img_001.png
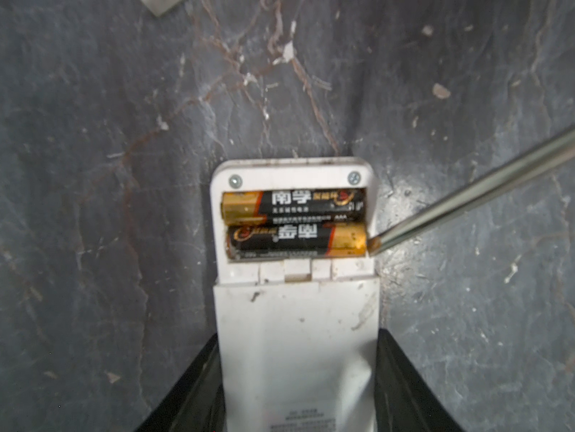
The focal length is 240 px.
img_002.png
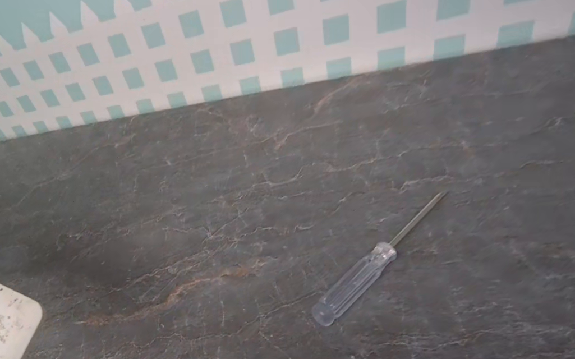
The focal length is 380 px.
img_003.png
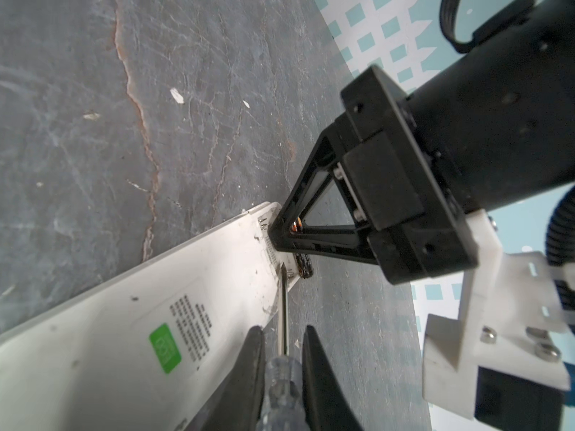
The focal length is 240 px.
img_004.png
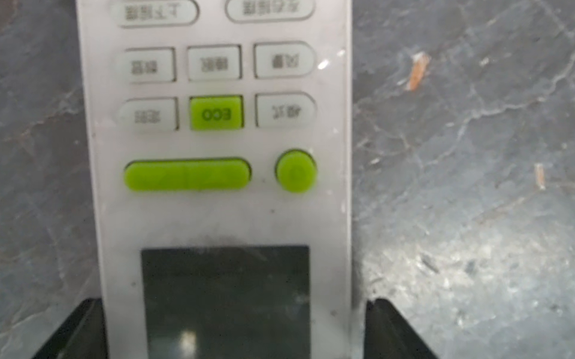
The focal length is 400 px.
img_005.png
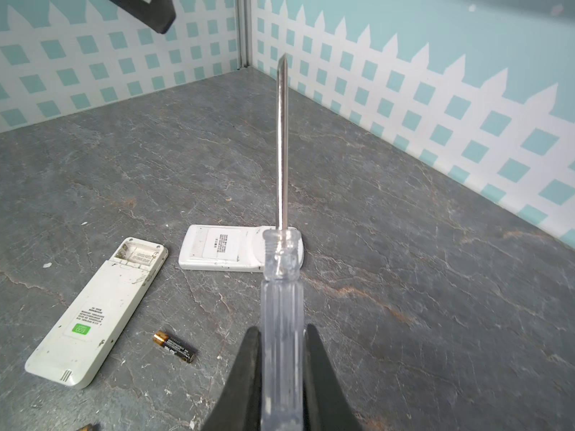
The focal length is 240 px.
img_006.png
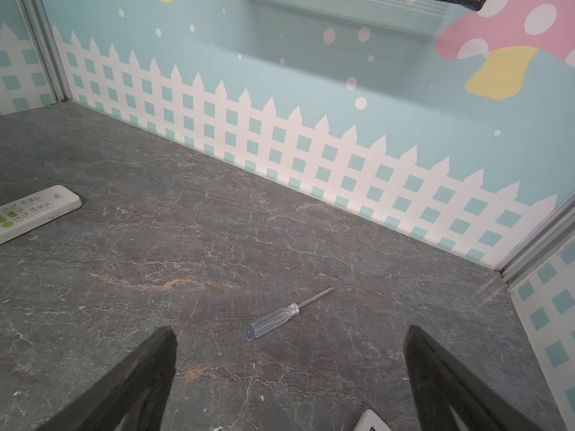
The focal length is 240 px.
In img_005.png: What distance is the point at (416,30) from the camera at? 40.6 cm
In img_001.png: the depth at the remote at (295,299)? 7.8 cm
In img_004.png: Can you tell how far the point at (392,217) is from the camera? 10.9 cm
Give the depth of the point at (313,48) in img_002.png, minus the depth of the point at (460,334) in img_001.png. 43.3 cm
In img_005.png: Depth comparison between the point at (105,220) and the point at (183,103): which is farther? the point at (183,103)
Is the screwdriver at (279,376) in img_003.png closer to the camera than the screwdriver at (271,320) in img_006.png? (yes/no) yes
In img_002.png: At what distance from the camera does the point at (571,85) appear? 41.5 cm
